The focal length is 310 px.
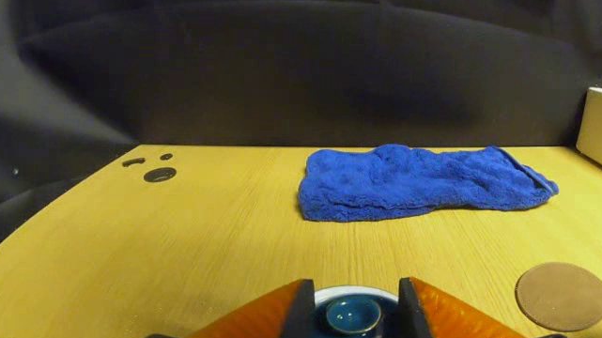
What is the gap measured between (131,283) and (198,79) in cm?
36.9

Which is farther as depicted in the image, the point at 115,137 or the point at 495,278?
the point at 115,137

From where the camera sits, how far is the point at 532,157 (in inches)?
18.18

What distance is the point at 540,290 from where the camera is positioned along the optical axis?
0.175 m

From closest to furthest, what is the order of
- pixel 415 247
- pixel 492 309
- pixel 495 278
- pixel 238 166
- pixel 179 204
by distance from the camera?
pixel 492 309 < pixel 495 278 < pixel 415 247 < pixel 179 204 < pixel 238 166

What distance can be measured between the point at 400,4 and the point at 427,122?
0.778ft

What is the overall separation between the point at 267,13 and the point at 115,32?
274 mm

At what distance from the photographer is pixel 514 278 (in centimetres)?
20.3

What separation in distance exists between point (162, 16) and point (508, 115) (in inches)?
25.12

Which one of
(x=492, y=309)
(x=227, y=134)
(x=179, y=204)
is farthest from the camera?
(x=227, y=134)

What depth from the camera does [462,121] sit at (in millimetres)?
483

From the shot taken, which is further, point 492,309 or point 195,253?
point 195,253

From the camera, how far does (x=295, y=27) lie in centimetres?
39.9

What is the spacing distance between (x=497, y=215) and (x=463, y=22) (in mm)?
328

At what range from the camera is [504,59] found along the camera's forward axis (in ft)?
1.290

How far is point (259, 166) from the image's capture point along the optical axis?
1.643ft

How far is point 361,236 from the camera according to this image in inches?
12.06

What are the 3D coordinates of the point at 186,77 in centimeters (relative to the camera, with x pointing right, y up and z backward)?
(-19.8, 16.7, -46.4)

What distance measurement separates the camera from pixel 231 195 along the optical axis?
40.7 cm

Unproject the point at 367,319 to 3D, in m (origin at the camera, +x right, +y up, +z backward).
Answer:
(0.027, -0.080, -0.123)

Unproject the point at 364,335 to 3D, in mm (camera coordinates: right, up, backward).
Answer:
(25, -88, -119)

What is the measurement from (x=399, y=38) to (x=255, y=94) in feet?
0.814
